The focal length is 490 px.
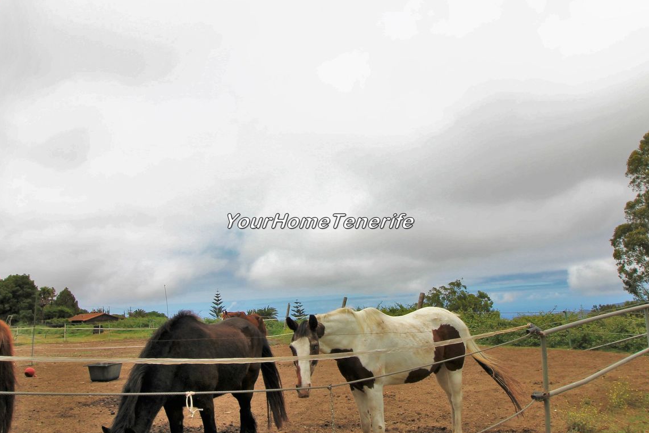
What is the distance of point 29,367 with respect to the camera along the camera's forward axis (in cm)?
1199

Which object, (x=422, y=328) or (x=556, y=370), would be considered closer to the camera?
(x=422, y=328)

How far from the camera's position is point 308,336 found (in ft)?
15.4

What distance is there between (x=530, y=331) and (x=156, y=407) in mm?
3917

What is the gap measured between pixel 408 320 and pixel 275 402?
2.19 m

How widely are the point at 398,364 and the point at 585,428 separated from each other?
1.95 m

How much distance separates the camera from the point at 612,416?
619 cm

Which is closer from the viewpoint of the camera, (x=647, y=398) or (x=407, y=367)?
(x=407, y=367)

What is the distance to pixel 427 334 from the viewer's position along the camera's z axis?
218 inches

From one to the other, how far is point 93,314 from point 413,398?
44089 mm

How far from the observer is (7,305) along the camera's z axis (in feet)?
158

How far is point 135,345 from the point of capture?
45.3 ft

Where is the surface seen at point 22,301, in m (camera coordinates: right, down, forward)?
(-31.33, 8.87, 50.63)

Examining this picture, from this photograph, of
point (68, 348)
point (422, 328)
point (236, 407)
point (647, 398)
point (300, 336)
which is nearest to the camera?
point (300, 336)

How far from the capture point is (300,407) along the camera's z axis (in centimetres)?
874

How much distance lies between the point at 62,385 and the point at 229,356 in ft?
25.9

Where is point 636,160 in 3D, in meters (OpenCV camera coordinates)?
(14.88, -2.66, 23.73)

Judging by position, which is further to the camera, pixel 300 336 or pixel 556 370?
pixel 556 370

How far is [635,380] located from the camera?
8.19m

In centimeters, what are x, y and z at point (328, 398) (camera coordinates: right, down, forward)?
(6, 347, 936)

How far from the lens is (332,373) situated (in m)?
10.5

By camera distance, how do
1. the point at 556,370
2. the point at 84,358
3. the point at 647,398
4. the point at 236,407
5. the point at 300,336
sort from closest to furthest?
the point at 84,358 < the point at 300,336 < the point at 647,398 < the point at 236,407 < the point at 556,370

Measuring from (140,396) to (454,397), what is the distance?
333cm
